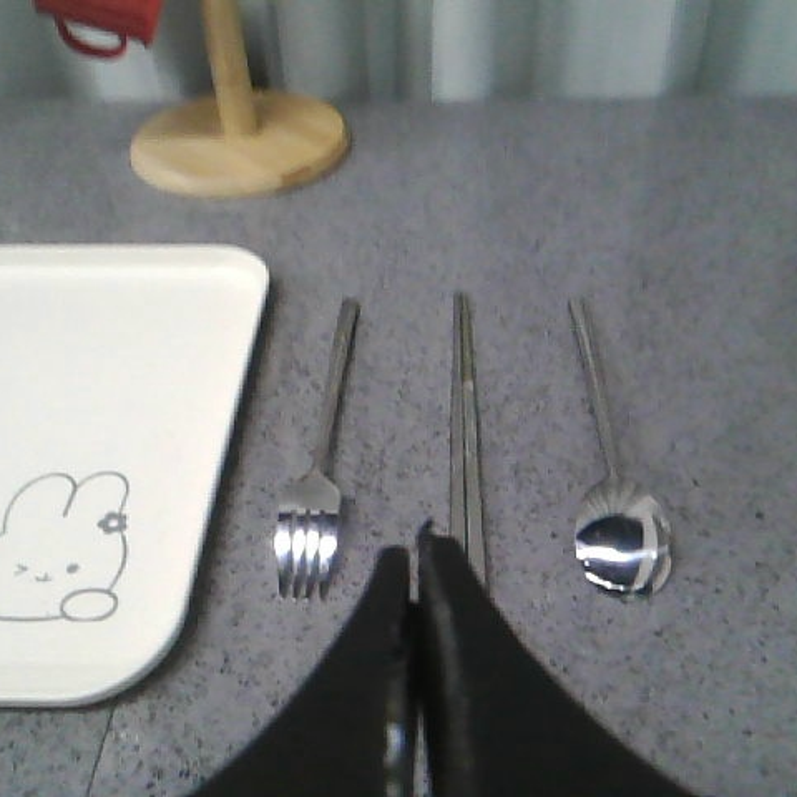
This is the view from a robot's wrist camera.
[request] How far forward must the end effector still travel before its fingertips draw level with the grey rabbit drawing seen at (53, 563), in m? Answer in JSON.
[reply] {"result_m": 0.174}
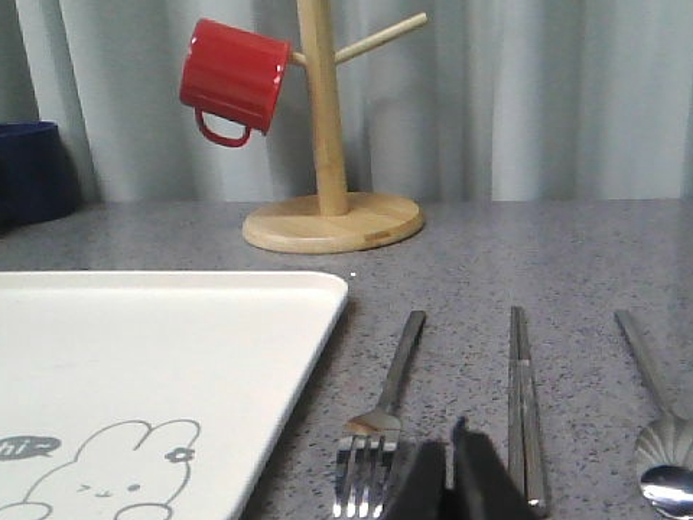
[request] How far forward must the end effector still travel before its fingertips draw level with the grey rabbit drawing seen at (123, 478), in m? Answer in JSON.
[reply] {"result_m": 0.140}
